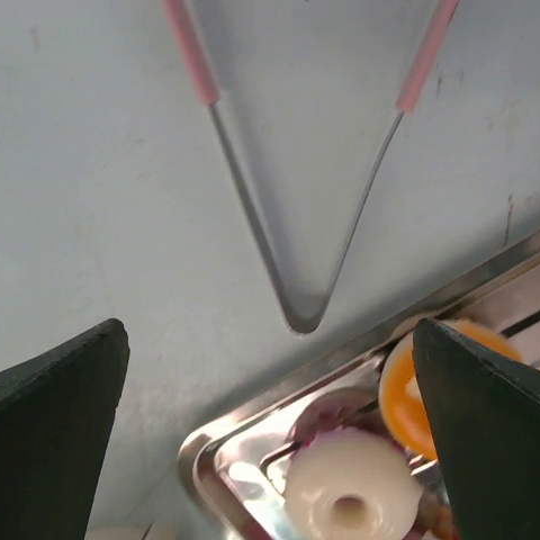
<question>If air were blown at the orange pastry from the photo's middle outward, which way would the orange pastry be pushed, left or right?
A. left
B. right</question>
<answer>B.</answer>
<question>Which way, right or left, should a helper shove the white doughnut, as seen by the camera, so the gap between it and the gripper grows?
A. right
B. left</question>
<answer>A.</answer>
